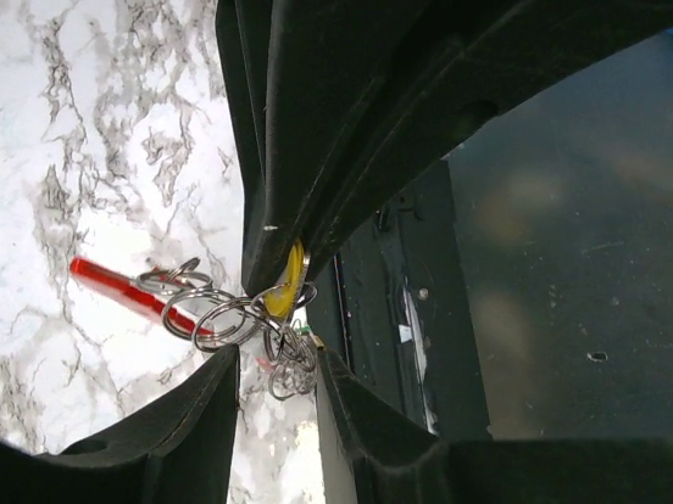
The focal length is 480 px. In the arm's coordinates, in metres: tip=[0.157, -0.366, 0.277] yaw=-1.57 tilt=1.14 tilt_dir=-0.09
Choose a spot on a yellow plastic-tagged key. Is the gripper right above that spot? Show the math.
Yellow plastic-tagged key: pixel (278, 301)
Going straight down, the gripper lands at: (227, 397)
Gap right in the picture: about -0.003 m
Gap up in the picture: about 0.013 m
Picture right, in the arm's axes = (cos(yaw), sin(yaw)) = (cos(-1.57), sin(-1.57)) = (0.001, -1.000)
Picture up, in the arm's axes = (-sin(yaw), cos(yaw)) = (1.000, 0.001)
Move = gap right * picture right + gap up * picture up = -0.003 * (0.001, -1.000) + 0.013 * (1.000, 0.001) = (0.013, 0.003) m
New position = tip + move = (0.157, -0.366) + (0.013, 0.003) = (0.170, -0.363) m
Length of the move = sqrt(0.013^2 + 0.003^2) = 0.013 m
Lined up (within 0.02 m)? 0.013 < 0.02, so yes
